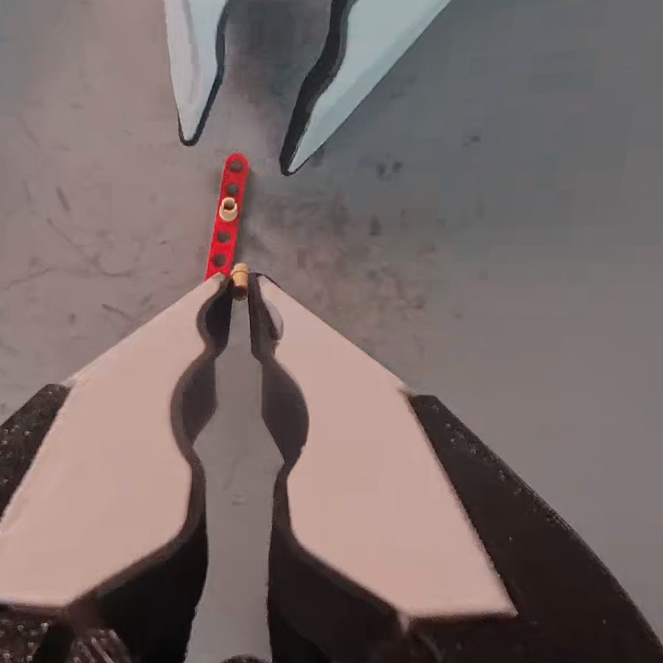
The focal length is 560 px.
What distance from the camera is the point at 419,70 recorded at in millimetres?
205

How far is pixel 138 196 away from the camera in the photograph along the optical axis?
0.586 feet

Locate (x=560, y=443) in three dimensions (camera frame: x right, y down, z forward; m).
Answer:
(0.074, 0.039, 0.206)

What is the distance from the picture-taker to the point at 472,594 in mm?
68

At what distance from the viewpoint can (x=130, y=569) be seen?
0.209 feet

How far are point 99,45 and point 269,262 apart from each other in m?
0.092

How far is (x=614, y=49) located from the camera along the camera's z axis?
0.222 m

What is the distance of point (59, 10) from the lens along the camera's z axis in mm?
177

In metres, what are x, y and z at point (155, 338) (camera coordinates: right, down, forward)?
(-0.035, 0.002, 0.105)

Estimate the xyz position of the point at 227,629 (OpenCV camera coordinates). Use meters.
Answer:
(-0.035, 0.096, 0.176)

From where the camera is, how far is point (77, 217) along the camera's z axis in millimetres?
173

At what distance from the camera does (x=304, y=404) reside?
94 millimetres

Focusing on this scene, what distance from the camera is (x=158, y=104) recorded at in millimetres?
182
